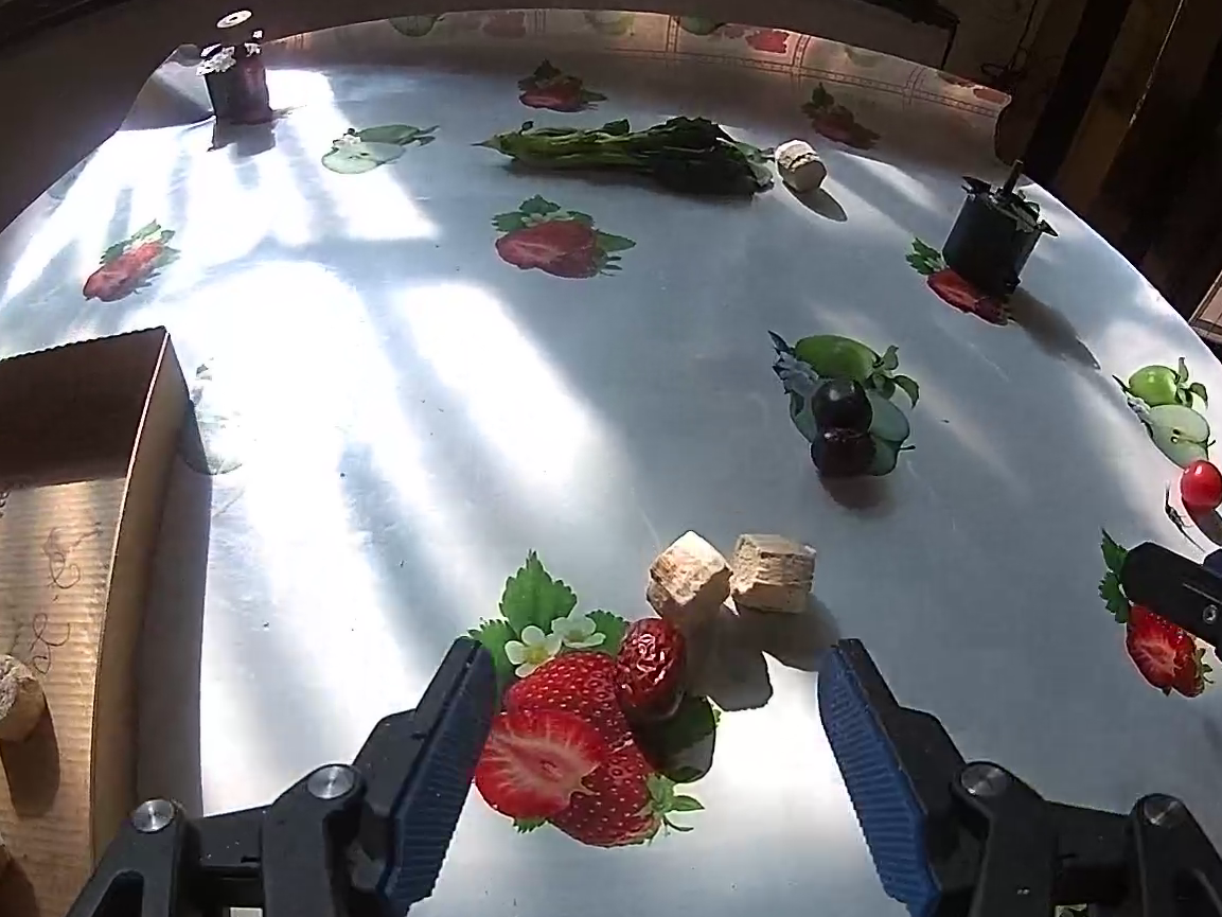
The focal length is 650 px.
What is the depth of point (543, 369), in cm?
26.6
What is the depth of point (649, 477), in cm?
24.0
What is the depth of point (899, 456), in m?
0.272
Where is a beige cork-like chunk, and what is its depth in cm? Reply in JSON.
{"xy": [769, 568], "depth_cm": 19.8}
